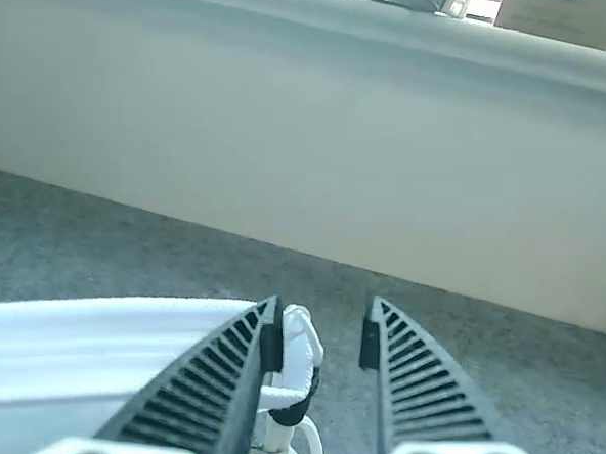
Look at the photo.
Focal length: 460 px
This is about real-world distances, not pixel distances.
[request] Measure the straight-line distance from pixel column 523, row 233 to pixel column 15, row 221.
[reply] Roughly 21.0 inches.
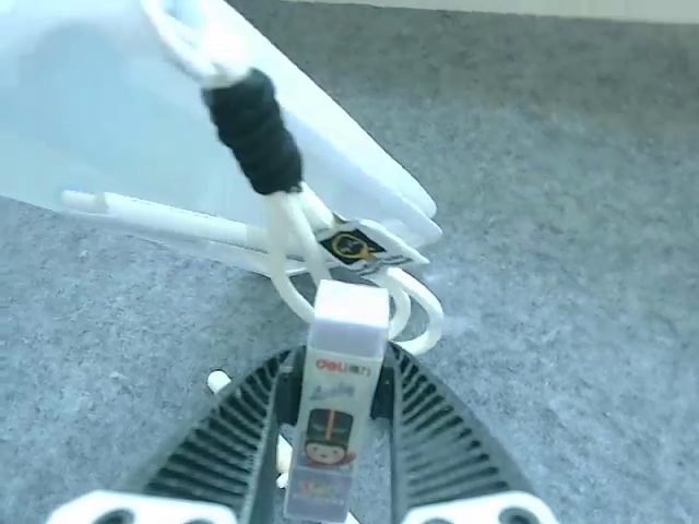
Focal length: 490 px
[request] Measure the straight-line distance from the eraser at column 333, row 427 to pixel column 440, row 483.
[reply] Roughly 1.6 inches.
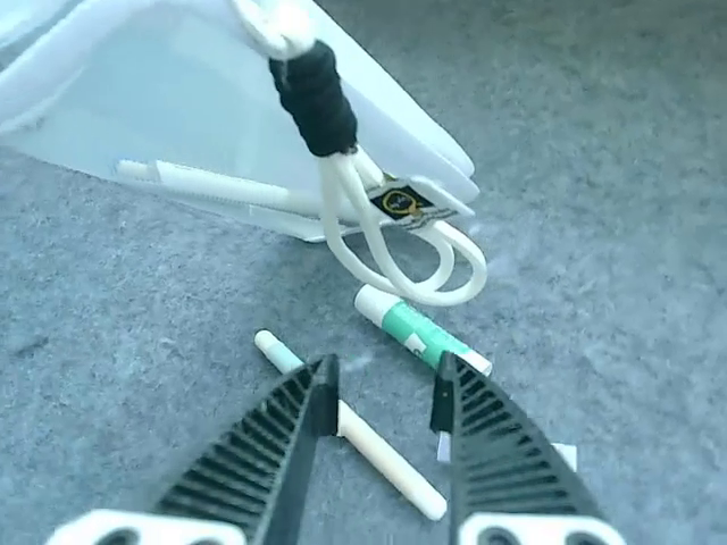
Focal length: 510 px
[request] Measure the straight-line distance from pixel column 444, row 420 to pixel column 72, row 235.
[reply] Roughly 15.2 inches.
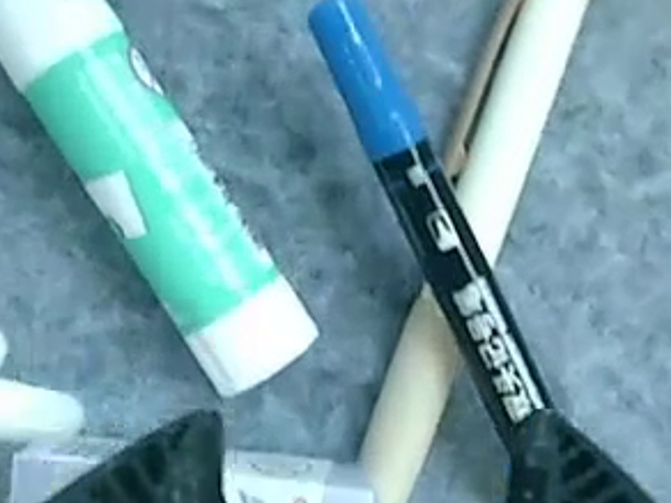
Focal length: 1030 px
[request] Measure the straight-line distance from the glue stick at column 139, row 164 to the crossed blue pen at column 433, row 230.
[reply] Roughly 1.9 inches.
